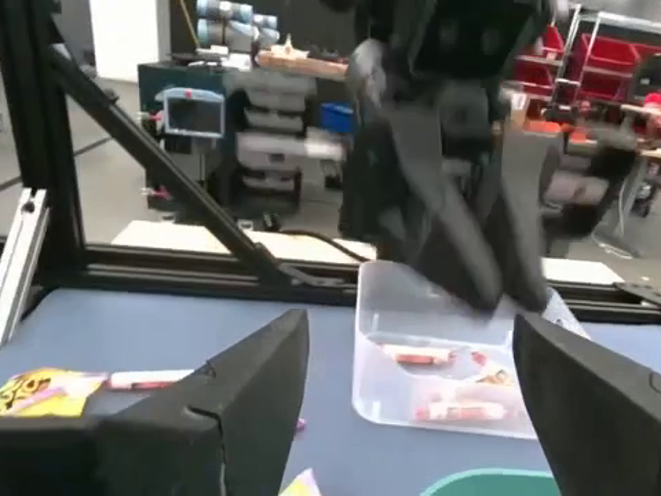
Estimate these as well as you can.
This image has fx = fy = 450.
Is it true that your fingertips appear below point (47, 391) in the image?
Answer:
no
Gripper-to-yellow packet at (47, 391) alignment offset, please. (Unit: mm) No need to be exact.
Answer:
left: 239, down: 146
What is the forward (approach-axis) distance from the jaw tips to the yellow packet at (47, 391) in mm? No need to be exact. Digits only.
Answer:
159
